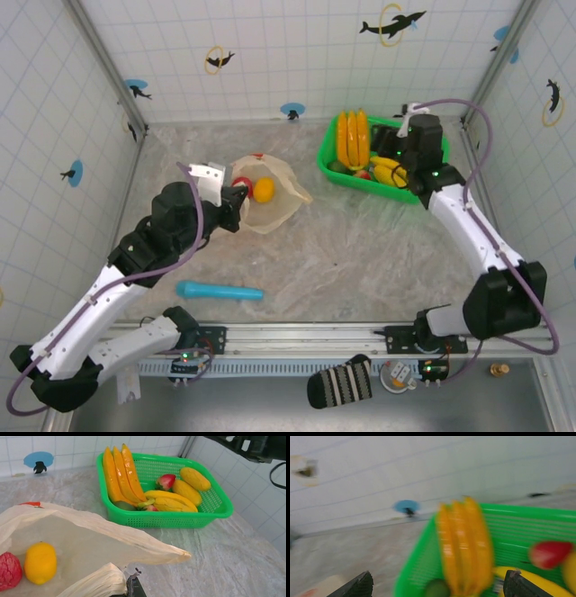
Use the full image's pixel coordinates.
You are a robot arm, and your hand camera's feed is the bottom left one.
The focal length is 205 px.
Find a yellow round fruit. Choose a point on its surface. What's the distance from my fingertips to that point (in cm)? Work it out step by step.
Where the fingertips would meet: at (126, 587), depth ≈ 9.6 cm
Yellow round fruit: at (40, 562), depth ≈ 38.6 cm
Forward = object depth − fingertip depth = 38.6 − 9.6 = 29.0 cm
Right of the fingertips ≈ -15.8 cm
Down from the fingertips ≈ 5.4 cm
Straight-line distance = √(forward² + right² + down²) = √(29.0² + (-15.8)² + 5.4²) = 33.5 cm
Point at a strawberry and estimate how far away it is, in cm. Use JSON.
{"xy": [167, 481], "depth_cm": 66.0}
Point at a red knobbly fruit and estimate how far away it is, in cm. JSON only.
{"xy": [1, 572], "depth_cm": 34.9}
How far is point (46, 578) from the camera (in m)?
0.386
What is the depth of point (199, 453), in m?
0.892
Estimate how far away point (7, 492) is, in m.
0.556
